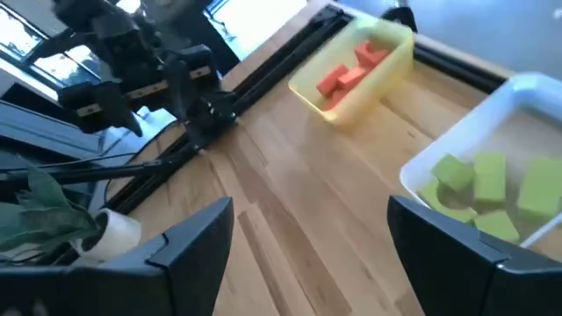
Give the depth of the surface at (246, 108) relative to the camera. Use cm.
65 cm
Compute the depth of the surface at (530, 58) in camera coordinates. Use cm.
124 cm
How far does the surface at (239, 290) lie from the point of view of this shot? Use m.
0.43 m
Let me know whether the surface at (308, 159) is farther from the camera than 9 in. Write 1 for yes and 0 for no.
1
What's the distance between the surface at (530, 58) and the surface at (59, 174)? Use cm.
174 cm
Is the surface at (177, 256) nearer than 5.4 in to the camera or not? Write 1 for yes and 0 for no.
1
